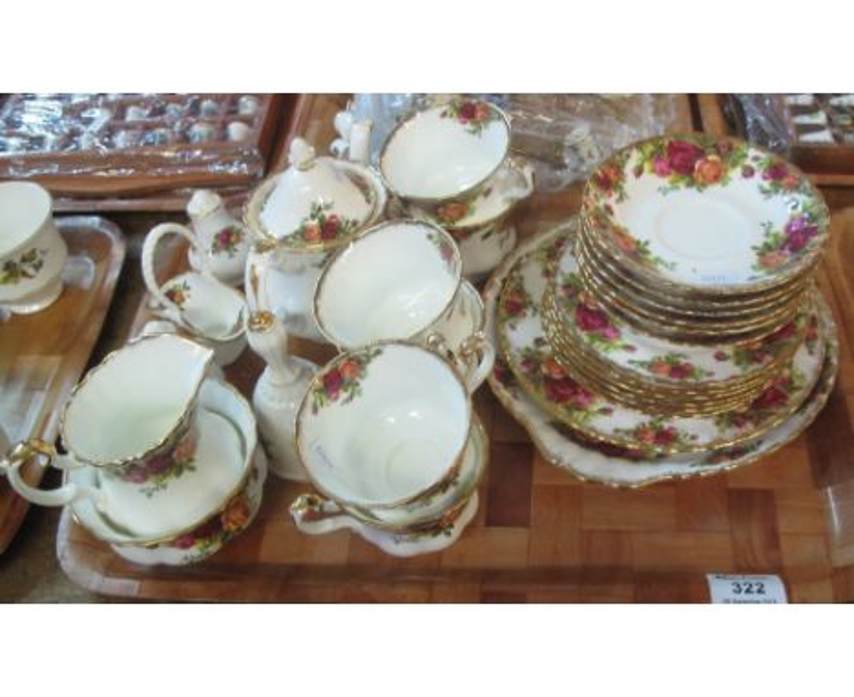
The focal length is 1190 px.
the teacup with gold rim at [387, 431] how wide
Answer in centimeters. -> about 10.1 centimeters
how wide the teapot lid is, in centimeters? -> about 7.2 centimeters
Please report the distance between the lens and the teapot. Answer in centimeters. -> about 74.1 centimeters
